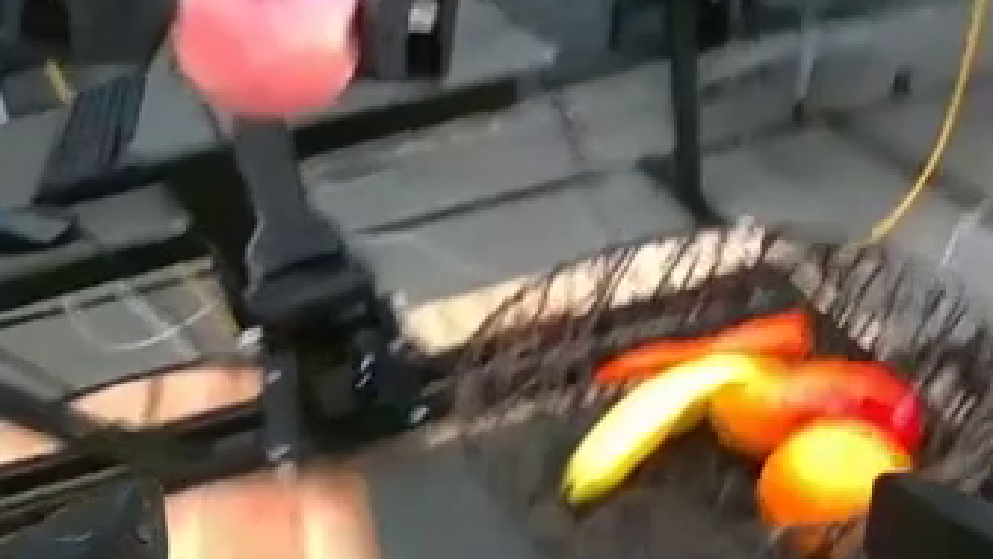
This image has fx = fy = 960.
If you kept only the pixel columns with index above width / 2, would the part of the basket near 669,542 still be visible?
(A) no
(B) yes
Answer: B
Would cropping away the right half of this picture keep the part of the basket near 669,542 in view?
(A) no
(B) yes
Answer: A
